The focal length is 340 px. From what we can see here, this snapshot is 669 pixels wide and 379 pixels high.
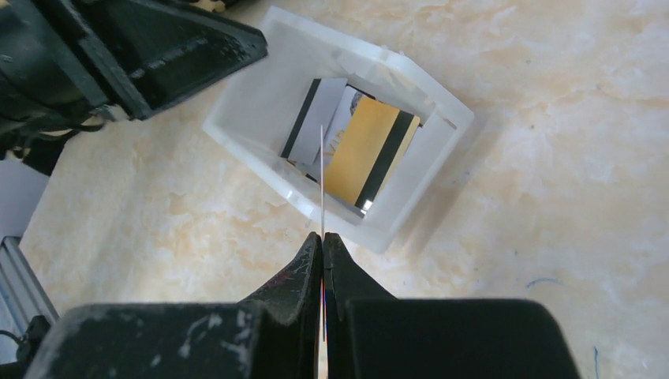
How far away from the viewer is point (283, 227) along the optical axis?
1.079 ft

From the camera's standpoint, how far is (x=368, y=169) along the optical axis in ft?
0.912

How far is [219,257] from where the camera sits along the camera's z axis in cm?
36.0

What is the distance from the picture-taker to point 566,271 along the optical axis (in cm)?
21.8

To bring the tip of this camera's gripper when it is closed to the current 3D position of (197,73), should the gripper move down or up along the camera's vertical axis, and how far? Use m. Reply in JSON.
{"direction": "up", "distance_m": 0.092}

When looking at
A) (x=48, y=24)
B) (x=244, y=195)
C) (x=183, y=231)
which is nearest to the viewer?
(x=48, y=24)

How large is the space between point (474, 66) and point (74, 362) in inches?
11.80

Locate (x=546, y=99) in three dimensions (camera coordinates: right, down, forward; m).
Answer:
(0.152, -0.066, 0.243)

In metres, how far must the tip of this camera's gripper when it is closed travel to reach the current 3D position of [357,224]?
0.092

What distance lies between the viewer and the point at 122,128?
1.638 ft

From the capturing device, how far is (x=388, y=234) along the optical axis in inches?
9.61

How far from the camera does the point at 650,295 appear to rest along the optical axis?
19.7cm

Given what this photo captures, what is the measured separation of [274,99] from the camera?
31.9cm

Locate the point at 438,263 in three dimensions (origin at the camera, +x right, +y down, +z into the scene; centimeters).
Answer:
(7.8, 5.4, 25.6)

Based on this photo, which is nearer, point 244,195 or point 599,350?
point 599,350

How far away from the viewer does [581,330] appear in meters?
0.209

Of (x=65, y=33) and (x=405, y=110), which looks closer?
(x=65, y=33)

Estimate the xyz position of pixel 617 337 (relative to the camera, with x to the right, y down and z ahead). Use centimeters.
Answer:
(16.8, 8.7, 20.1)

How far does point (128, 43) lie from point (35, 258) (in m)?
0.555

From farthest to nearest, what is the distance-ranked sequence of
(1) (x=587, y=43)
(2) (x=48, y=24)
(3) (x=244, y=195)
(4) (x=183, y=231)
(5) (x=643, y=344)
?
(4) (x=183, y=231) > (3) (x=244, y=195) > (1) (x=587, y=43) > (5) (x=643, y=344) > (2) (x=48, y=24)

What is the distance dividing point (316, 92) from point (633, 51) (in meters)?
0.239

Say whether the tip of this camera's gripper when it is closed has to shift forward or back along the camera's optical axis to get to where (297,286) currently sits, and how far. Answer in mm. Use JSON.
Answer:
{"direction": "back", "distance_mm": 61}

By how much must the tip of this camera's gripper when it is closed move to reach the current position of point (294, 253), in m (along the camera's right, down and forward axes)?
(-0.033, 0.037, 0.168)

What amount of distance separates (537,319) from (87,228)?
0.598 meters

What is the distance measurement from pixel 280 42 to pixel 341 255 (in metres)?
0.237
